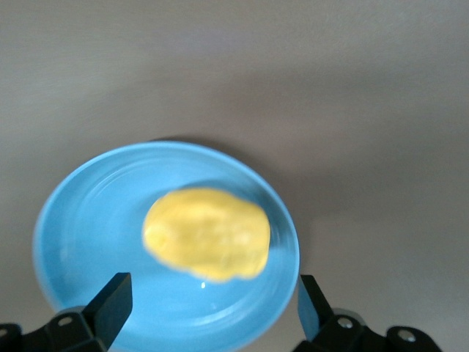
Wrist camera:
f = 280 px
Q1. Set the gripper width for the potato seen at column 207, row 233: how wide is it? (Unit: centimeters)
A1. 6.0 cm

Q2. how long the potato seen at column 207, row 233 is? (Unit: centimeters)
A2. 8.7 cm

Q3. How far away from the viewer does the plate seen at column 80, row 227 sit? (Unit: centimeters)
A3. 22.0 cm

